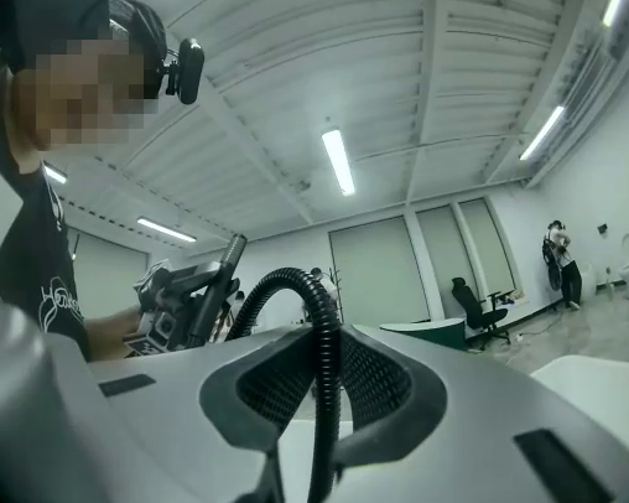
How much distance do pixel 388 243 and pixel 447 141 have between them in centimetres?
205.2

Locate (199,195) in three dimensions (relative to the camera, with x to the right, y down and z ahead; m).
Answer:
(-1.792, -0.837, 2.608)

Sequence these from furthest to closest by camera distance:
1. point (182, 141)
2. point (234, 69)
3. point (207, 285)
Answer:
point (182, 141)
point (234, 69)
point (207, 285)

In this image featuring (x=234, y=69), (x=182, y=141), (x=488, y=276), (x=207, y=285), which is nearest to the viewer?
(x=207, y=285)

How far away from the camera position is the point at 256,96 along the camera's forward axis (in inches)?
52.09

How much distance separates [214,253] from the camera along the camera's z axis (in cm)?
437.8

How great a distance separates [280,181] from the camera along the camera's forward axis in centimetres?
240.1

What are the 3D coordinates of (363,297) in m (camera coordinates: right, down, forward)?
(0.881, 0.860, 3.317)

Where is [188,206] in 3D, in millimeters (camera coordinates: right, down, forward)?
(-2145, -722, 2828)

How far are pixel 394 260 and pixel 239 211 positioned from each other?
2973 mm

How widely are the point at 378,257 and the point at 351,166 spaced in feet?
5.797

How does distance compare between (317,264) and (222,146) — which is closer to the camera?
(222,146)

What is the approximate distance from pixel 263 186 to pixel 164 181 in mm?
1443

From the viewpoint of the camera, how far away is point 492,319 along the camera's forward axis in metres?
2.071

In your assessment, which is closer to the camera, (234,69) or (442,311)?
(234,69)

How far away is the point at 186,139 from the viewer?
5.301 feet

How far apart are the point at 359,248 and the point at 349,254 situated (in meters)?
0.226

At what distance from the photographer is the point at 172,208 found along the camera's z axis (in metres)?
2.719

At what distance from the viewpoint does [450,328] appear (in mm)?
2156

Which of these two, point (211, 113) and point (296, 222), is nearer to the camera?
point (211, 113)

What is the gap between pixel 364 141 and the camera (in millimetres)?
1987

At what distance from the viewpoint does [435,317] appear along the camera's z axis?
280.7 centimetres

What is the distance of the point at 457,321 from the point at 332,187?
9.222 ft
